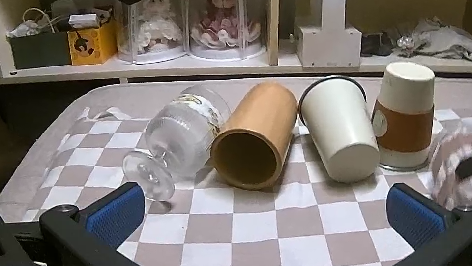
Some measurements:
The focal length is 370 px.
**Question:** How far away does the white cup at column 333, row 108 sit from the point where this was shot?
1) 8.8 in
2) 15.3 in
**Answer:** 2

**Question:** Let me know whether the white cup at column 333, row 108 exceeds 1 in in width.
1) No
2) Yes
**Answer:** 2

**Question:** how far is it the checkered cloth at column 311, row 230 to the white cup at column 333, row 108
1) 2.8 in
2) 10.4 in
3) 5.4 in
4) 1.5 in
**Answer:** 3

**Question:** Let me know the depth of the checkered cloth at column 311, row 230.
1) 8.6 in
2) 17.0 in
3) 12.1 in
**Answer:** 3

